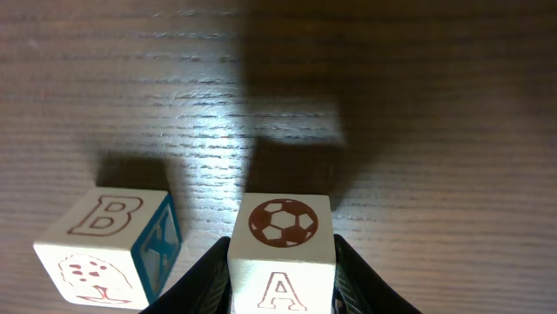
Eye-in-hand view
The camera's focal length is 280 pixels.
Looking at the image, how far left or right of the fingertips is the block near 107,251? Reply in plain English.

Around 48 mm left.

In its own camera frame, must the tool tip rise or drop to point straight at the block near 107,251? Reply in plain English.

In the picture, up.

